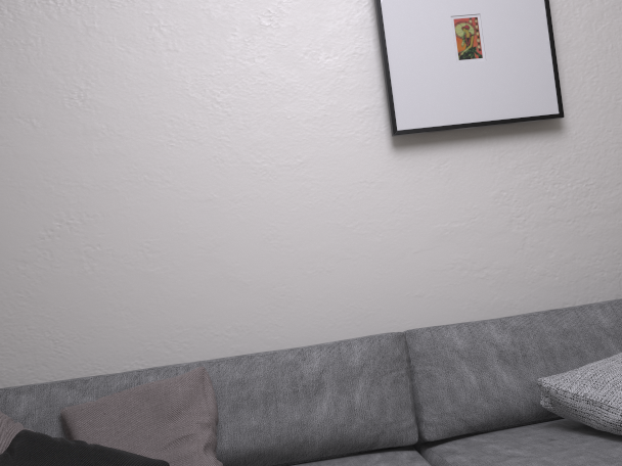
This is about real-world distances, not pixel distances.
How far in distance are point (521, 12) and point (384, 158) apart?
0.66 meters

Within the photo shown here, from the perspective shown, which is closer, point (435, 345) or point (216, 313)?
point (435, 345)

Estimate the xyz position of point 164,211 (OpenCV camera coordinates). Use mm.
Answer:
(-452, -68, 2857)

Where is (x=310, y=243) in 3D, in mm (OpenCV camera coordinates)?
(-1, 34, 2895)

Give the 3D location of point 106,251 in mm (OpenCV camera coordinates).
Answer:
(-622, 59, 2834)

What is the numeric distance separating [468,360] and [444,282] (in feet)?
1.35

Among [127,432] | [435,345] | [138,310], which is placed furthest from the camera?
[138,310]

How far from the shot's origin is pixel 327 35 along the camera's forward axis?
293cm

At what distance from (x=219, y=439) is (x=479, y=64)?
4.69ft

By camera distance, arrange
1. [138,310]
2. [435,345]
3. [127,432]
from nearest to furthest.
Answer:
[127,432]
[435,345]
[138,310]

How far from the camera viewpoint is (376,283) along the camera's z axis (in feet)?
9.55

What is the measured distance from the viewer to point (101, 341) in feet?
9.26

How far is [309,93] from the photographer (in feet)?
9.56

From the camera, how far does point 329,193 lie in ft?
9.54

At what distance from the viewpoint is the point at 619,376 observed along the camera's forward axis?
2236 mm

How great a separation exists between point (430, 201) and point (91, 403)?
4.00 feet

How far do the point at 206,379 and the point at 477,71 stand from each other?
4.29 ft

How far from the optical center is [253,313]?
2.87 m

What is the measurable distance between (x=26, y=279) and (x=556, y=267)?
168cm

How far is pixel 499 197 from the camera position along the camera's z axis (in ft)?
9.71

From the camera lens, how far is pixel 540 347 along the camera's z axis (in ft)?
8.52

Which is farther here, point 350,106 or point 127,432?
point 350,106

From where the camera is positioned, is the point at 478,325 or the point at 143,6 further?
the point at 143,6
